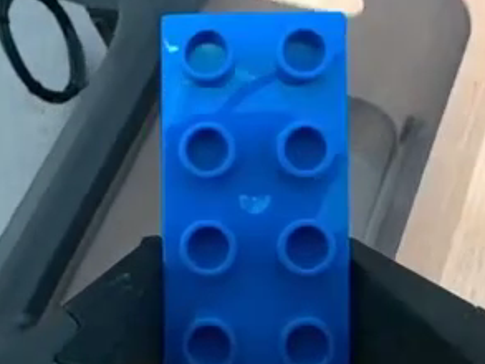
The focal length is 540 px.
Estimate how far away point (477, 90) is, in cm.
25.4
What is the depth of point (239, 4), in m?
0.236
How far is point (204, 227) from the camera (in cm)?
8.6
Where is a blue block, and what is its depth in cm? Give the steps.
Position in the image: (255, 167)
Endpoints: (163, 199), (347, 197)
Span in pixels = √((347 - 163)² + (199 - 197)²) = 184 px
Physical span ≈ 3.0 cm
Distance = focal length × physical span / span in pixels = 540 × 3.0 / 184 = 8.8 cm
